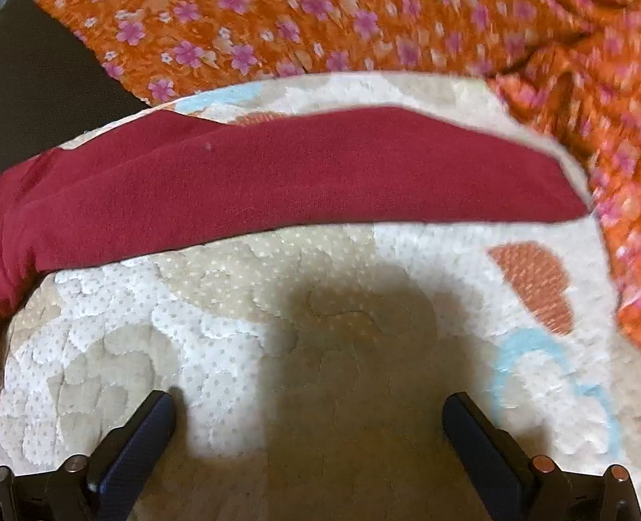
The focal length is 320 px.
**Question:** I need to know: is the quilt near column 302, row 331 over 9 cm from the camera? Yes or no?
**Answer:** Yes.

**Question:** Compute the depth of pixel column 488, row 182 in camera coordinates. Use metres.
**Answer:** 0.171 m.

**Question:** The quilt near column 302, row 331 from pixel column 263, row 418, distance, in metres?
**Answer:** 0.040 m.

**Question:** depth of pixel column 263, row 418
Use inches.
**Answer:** 4.3 in.

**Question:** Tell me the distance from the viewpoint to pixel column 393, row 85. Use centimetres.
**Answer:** 28.0 cm.

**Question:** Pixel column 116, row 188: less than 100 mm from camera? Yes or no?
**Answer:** No.

